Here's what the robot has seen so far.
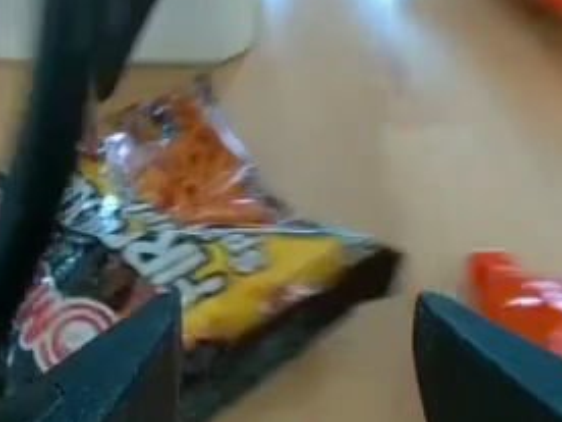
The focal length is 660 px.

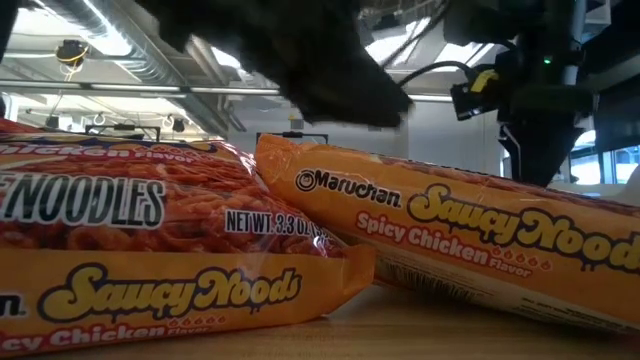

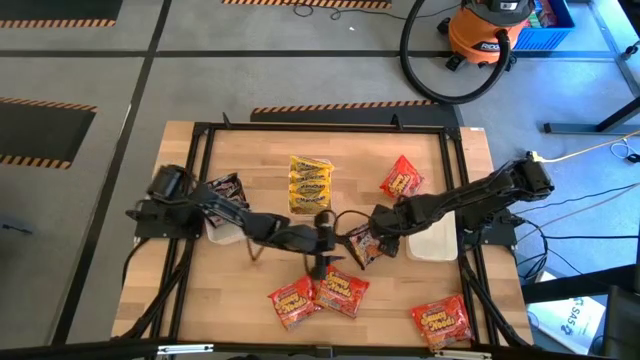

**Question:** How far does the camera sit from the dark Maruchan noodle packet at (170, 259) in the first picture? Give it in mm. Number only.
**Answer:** 188

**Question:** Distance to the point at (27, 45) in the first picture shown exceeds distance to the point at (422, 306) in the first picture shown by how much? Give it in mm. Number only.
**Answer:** 204

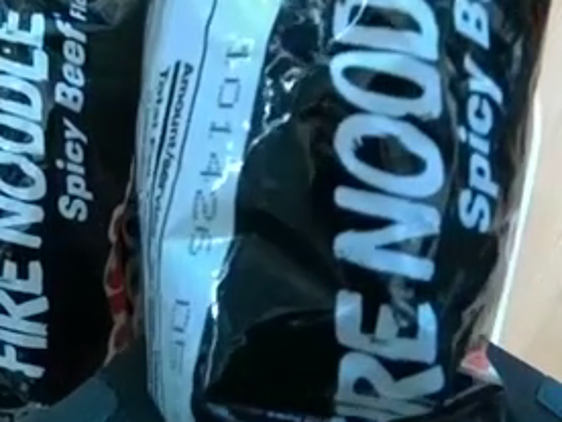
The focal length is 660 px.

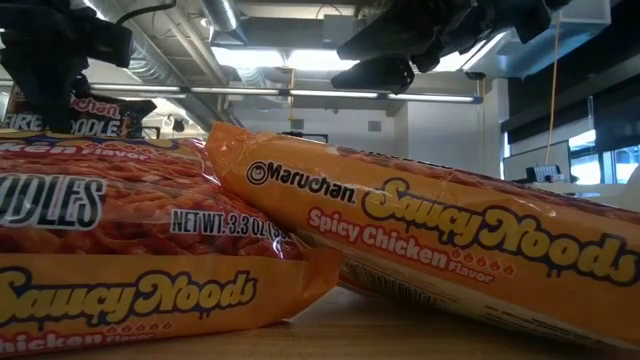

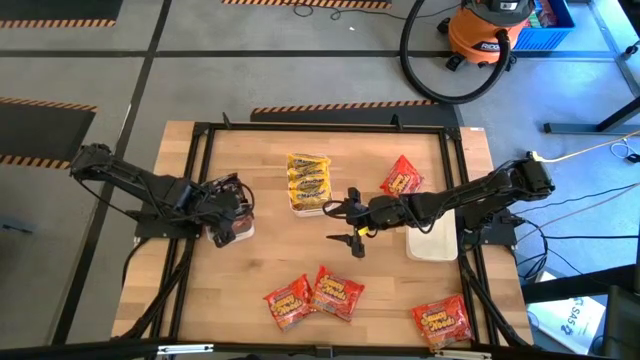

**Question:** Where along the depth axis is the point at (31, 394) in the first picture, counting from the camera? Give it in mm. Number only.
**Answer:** 68

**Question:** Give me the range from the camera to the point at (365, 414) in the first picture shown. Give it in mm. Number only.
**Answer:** 212

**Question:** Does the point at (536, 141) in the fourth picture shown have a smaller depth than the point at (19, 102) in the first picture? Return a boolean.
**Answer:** true

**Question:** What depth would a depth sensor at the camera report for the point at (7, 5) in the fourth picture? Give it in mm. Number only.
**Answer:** 90

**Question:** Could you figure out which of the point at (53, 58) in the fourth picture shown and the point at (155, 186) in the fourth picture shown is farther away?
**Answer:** point at (53, 58) in the fourth picture shown

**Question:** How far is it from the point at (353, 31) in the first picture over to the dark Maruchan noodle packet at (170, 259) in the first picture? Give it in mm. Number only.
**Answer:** 198

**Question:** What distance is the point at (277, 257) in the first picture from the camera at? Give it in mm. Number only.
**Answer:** 195

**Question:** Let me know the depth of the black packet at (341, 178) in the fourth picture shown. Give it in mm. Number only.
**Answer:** 60

